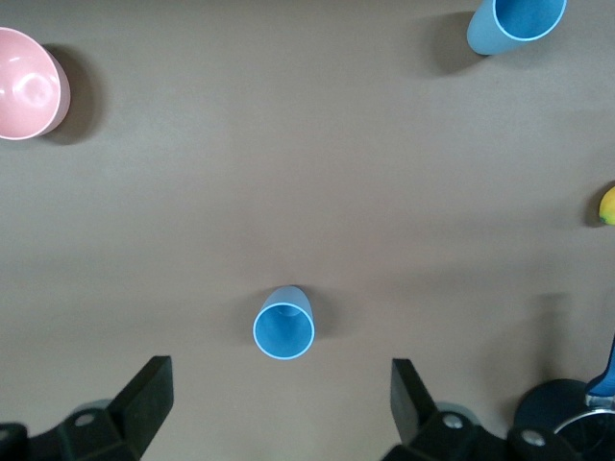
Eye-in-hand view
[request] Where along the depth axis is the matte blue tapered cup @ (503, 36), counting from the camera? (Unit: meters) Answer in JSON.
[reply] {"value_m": 0.413}
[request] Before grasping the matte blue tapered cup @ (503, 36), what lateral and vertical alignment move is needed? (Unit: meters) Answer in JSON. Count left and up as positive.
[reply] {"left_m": -0.230, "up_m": 0.249}
